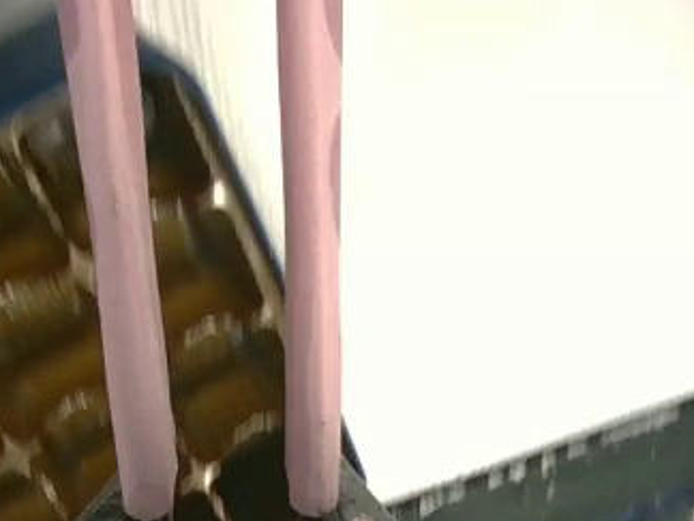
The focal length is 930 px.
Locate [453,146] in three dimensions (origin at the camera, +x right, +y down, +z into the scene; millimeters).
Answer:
(37, -40, 344)

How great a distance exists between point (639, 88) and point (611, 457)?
0.613 ft

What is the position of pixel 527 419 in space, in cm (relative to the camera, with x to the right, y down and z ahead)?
(8.1, 7.2, 42.6)

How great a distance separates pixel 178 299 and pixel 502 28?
14.7 centimetres

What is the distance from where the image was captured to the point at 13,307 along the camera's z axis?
24.5cm

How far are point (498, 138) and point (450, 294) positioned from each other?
0.063 meters

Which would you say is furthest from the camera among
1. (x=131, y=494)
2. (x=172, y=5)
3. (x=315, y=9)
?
(x=172, y=5)

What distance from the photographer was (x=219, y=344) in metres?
0.302

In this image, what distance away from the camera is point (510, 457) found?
431 millimetres

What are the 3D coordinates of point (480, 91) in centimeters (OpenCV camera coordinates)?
(4.6, -5.9, 33.9)

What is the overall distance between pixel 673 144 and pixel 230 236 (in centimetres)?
21.7

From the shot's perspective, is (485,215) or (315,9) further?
(485,215)

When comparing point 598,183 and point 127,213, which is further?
point 598,183

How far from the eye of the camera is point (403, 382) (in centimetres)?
38.1

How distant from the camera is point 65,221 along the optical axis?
24.3 cm

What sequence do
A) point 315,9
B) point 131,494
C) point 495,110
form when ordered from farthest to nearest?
point 495,110 > point 131,494 > point 315,9

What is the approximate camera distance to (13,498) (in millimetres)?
274

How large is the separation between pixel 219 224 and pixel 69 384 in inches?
2.60

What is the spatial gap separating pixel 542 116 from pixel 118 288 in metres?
0.290

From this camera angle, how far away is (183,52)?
11.09 inches

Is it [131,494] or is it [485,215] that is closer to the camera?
[131,494]

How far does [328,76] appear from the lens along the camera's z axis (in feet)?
0.292

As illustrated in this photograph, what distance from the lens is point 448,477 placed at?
16.41 inches
